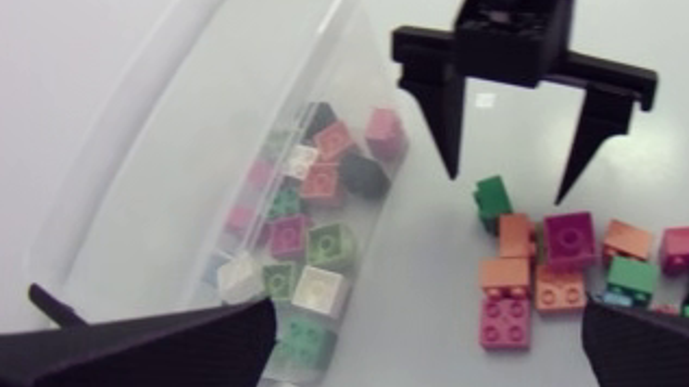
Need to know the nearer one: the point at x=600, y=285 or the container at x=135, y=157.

The point at x=600, y=285.

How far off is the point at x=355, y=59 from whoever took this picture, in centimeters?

Around 32.0 centimeters.

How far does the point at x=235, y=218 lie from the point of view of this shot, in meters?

Around 0.227 meters.

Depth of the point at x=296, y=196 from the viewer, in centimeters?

Around 28.7 centimeters.

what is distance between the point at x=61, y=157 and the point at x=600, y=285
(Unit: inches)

Around 23.9 inches.

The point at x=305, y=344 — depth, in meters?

Around 0.324 meters.

